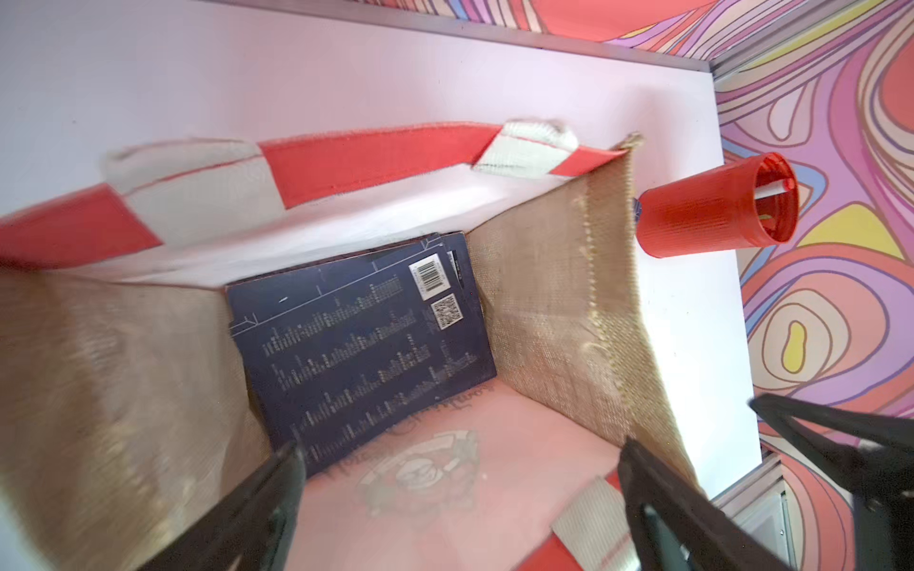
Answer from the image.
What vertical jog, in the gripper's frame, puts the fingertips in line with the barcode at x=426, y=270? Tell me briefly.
It's 1.6 in down.
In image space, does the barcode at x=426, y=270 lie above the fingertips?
Yes.
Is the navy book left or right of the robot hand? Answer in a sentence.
In the photo, the navy book is found to the left of the gripper.
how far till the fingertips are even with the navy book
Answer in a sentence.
The gripper's remaining advance to be level with the navy book is 6.8 in.
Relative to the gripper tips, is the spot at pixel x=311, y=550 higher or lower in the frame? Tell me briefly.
In the frame, the spot at pixel x=311, y=550 appears lower than the gripper tips.
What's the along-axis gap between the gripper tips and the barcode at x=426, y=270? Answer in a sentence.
The gripper's remaining advance to be level with the barcode at x=426, y=270 is 8.4 in.
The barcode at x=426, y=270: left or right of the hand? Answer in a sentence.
With respect to the fingers, the barcode at x=426, y=270 is located on the left.
